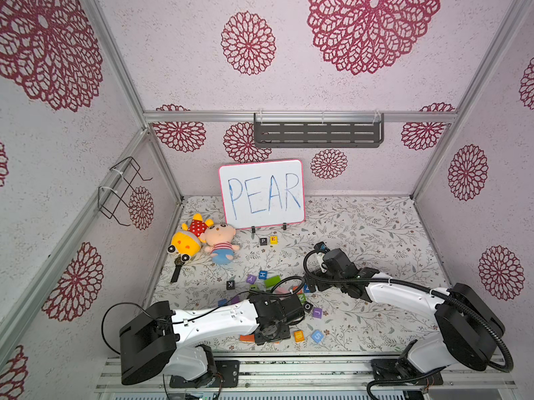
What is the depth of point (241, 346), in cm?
81.0
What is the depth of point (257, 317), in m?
0.55
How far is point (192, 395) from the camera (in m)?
0.75
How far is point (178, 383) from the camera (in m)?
0.74
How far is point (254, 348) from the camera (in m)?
0.81
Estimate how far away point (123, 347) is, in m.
0.44
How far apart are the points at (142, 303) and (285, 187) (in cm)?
71.8
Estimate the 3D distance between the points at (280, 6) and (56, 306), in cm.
99.1
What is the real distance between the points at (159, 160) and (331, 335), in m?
0.97
